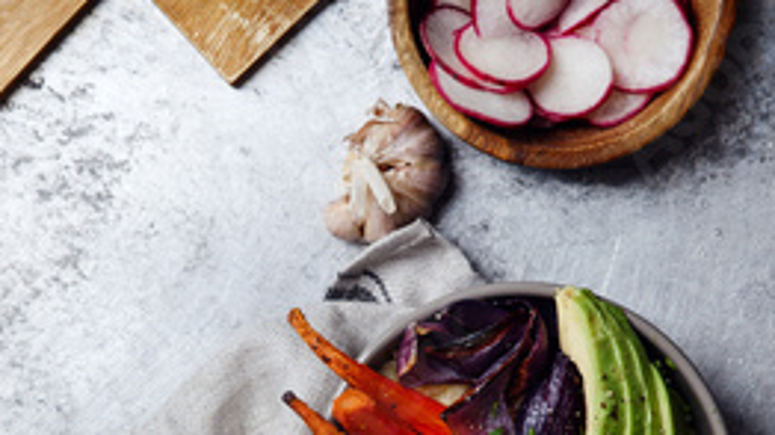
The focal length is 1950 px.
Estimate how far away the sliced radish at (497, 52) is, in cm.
82.4
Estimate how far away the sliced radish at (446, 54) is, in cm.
82.9
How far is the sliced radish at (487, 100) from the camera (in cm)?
82.6
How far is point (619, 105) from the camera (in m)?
0.831
